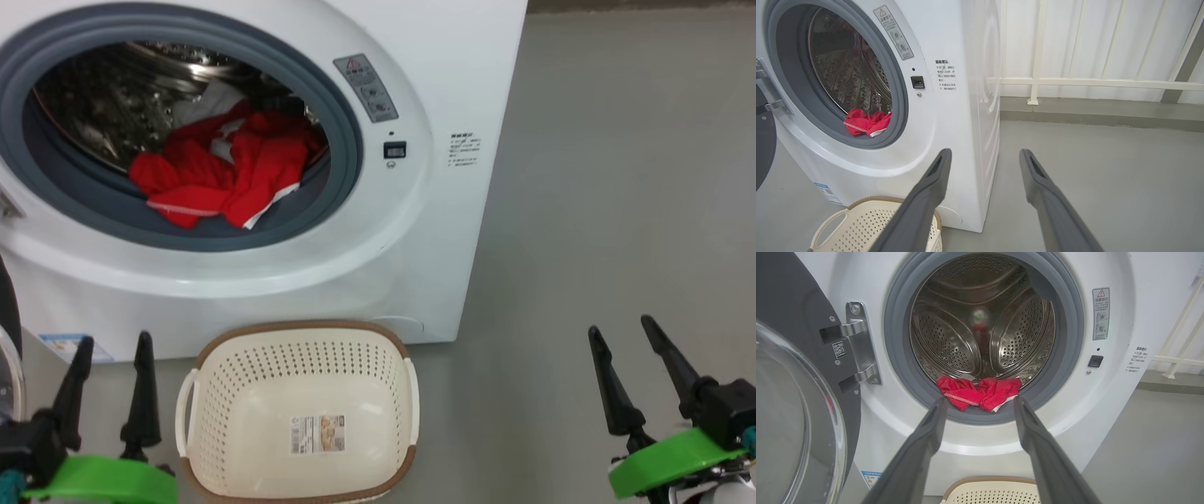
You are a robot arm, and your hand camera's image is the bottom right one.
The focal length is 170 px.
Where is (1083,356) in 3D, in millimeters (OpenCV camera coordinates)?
(186, -57, 304)

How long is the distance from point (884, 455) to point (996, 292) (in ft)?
1.827

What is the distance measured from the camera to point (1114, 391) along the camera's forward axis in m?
0.323

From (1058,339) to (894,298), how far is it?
10.97 inches

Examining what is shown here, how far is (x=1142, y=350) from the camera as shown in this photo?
0.919 feet

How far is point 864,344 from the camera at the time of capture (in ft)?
0.893

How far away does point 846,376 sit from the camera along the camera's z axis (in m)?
0.245

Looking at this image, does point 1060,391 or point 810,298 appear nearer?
point 810,298

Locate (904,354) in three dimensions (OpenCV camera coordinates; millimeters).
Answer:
(-133, -59, 296)

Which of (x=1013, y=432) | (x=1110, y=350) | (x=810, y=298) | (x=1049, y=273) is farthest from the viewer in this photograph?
(x=1013, y=432)

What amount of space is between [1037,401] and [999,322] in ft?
1.187

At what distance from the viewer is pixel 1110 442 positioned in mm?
785

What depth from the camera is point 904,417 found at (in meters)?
0.362

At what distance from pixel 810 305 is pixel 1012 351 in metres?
0.577

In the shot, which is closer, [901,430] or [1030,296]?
[901,430]

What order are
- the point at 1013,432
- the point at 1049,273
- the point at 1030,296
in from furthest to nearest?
the point at 1030,296 > the point at 1013,432 > the point at 1049,273

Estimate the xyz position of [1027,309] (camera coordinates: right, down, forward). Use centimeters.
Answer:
(15.9, -26.6, 57.0)

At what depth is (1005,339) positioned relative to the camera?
63.1 centimetres

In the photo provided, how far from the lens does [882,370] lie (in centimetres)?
30.8

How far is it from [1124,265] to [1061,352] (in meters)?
0.148

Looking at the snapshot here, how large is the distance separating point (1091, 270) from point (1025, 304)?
0.340 m

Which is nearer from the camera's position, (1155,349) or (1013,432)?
(1155,349)

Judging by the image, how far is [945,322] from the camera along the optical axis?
0.617m
